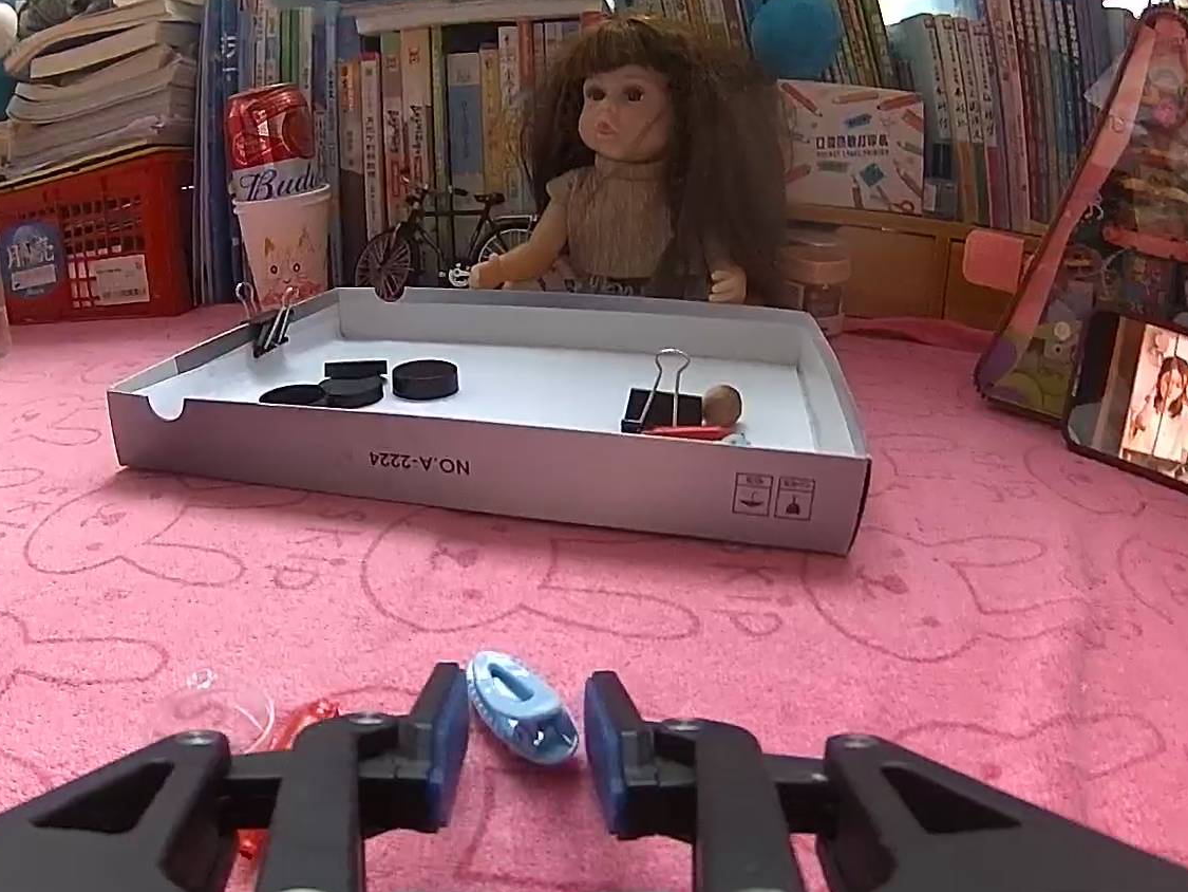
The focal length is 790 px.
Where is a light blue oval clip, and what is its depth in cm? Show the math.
Pixel: (517, 706)
Edge pixels: (474, 657), (566, 759)
Size in pixels = √((566 − 474)² + (759 − 657)²) = 137 px
Real size ≈ 3.1 cm
Distance = focal length × real size ÷ size in pixels = 790 × 3.1 ÷ 137 = 17.9 cm
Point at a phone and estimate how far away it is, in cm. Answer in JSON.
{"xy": [1163, 401], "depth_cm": 31.1}
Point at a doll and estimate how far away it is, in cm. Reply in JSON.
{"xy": [652, 133], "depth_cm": 47.3}
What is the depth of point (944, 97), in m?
0.506
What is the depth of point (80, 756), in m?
0.165
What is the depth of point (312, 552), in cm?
25.8
